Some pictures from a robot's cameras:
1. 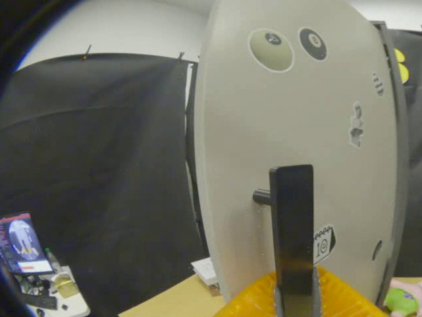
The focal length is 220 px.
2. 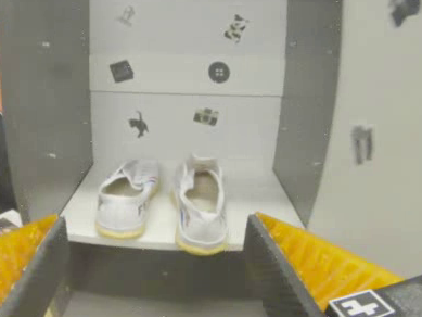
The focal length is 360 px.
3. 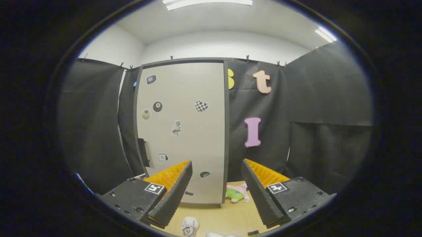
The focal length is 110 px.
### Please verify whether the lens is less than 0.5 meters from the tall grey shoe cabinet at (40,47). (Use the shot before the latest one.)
yes

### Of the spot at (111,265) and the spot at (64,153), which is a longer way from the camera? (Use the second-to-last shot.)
Probably the spot at (111,265).

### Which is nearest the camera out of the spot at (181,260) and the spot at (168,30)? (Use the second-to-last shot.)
The closer one is the spot at (168,30).

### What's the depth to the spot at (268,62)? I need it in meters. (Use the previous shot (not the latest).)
0.61 meters or so.

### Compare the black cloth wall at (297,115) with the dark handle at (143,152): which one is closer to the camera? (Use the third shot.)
That would be the dark handle.

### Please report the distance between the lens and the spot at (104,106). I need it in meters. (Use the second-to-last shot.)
Maybe 0.63 meters.

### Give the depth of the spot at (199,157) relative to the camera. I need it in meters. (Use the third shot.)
Roughly 0.40 meters from the viewpoint.

